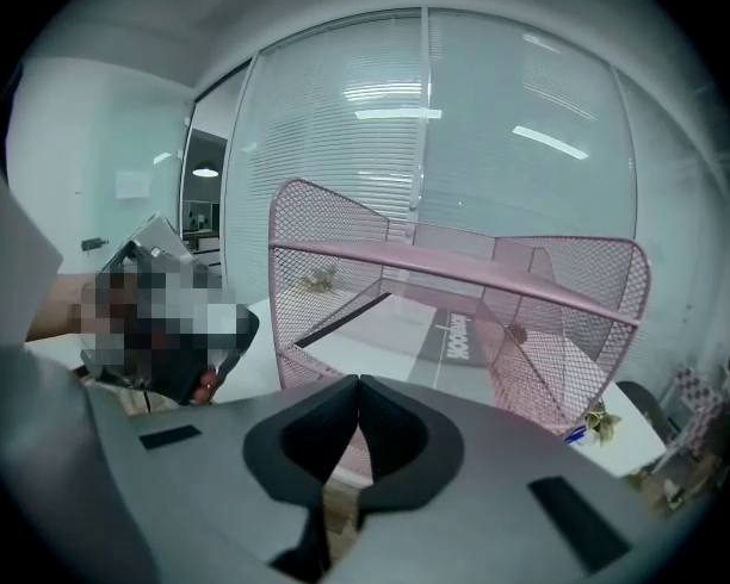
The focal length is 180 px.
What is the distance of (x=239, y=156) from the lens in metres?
0.779

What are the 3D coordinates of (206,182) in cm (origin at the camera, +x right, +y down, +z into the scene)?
(-307.1, -212.0, 245.5)

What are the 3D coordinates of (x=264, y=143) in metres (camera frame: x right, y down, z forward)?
(-0.541, -0.802, 0.719)

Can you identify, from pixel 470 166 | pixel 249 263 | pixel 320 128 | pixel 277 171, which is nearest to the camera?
pixel 470 166

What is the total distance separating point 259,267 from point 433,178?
95.4 centimetres

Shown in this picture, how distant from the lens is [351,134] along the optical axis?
60.6cm

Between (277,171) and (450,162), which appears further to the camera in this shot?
(277,171)

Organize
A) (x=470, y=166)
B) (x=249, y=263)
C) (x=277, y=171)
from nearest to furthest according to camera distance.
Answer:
(x=470, y=166)
(x=277, y=171)
(x=249, y=263)

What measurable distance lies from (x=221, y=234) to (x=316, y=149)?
797mm

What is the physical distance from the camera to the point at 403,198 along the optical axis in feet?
2.037

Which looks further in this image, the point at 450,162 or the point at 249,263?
the point at 249,263

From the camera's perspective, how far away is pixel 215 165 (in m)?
1.965

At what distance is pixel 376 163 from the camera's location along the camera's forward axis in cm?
61.5

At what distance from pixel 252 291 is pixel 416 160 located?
3.575ft

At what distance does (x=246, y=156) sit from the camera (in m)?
0.767

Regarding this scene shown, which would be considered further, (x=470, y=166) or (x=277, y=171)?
(x=277, y=171)

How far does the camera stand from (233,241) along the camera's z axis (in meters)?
0.935

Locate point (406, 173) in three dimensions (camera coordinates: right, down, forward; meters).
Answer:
(0.156, -0.445, 0.592)

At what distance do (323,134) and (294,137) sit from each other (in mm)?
171

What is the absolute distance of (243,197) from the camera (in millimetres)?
836

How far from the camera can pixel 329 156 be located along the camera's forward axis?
65.8 cm

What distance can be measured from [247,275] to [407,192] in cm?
97.2

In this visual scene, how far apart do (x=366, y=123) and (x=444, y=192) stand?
1.434ft
